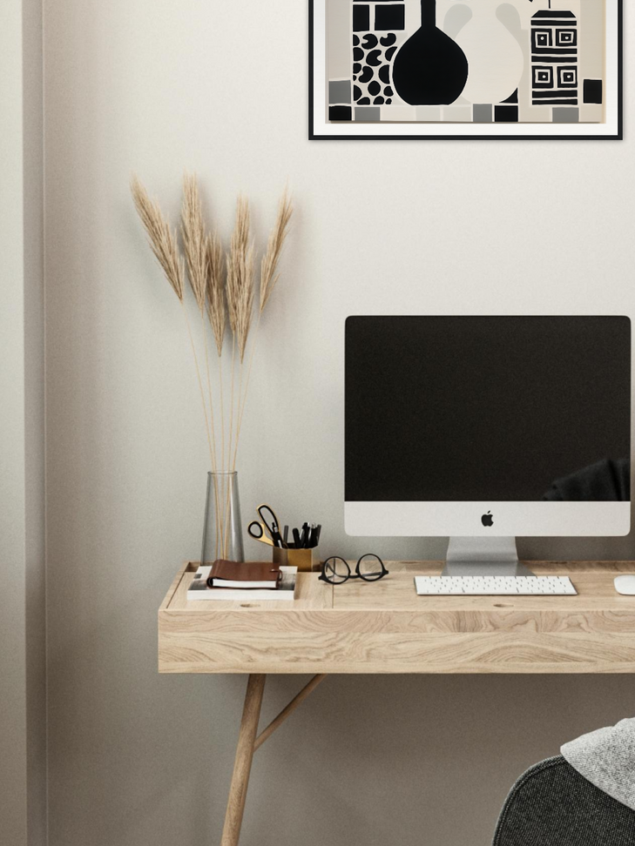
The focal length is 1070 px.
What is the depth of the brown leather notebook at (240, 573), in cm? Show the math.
Edge pixels: (209, 572), (282, 575)
Physical size across the view ≈ 13.4 cm
Apparent size = √((282 - 209)² + (575 - 572)²) = 73 px
Depth = focal length × physical size / apparent size = 1070 × 13.4 / 73 = 196.4 cm
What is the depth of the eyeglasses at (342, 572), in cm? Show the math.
Edge pixels: (320, 572), (386, 567)
Physical size across the view ≈ 12.9 cm
Apparent size = √((386 - 320)² + (572 - 567)²) = 66 px
Depth = focal length × physical size / apparent size = 1070 × 12.9 / 66 = 209.1 cm
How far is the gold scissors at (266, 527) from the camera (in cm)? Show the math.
Edge pixels: (265, 504), (265, 542)
Physical size across the view ≈ 7.8 cm
Apparent size = 542 - 504 = 38 px
Depth = focal length × physical size / apparent size = 1070 × 7.8 / 38 = 219.6 cm
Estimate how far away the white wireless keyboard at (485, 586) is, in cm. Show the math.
Edge pixels: (414, 585), (573, 585)
Physical size across the view ≈ 29.1 cm
Apparent size = 573 - 414 = 159 px
Depth = focal length × physical size / apparent size = 1070 × 29.1 / 159 = 195.8 cm
